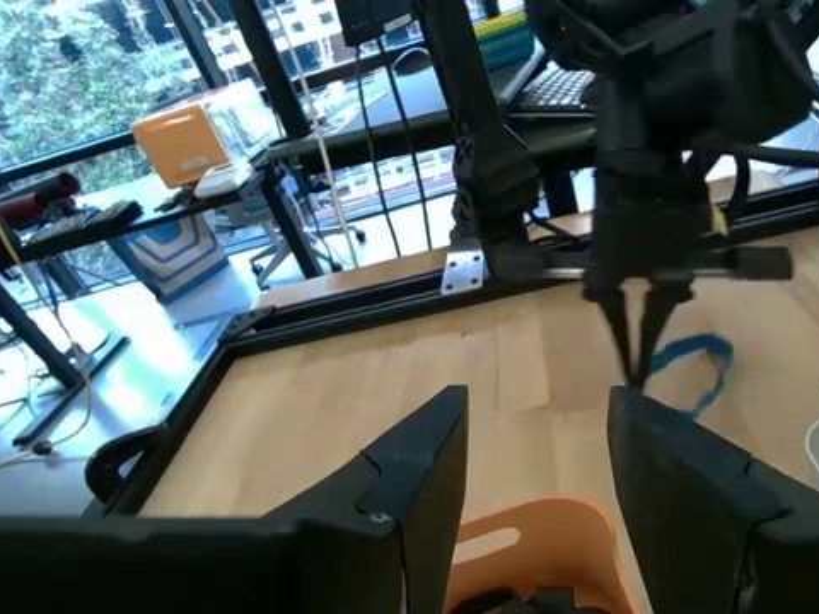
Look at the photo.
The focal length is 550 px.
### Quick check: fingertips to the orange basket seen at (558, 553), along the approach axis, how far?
0.143 meters.

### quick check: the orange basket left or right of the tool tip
Right.

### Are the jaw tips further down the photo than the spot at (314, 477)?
No.

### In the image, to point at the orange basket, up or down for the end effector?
Down.

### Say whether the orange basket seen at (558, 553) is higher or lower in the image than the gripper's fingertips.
Lower.

